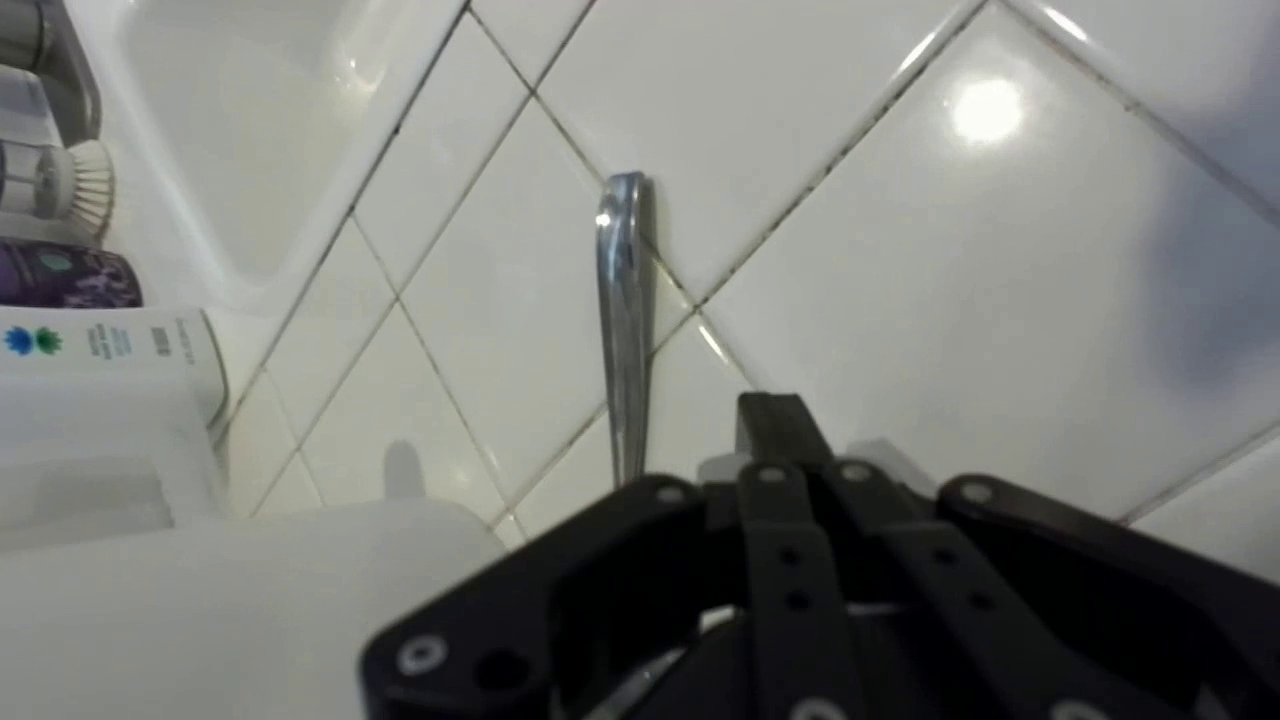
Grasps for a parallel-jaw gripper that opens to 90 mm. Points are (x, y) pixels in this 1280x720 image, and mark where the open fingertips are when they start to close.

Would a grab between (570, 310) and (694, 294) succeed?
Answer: Yes

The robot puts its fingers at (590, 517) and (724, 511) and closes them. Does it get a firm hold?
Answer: No

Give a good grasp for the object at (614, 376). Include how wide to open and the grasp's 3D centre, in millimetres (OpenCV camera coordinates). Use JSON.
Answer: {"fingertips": [[584, 323], [675, 318]], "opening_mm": 38, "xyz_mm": [-5, -13, 241]}

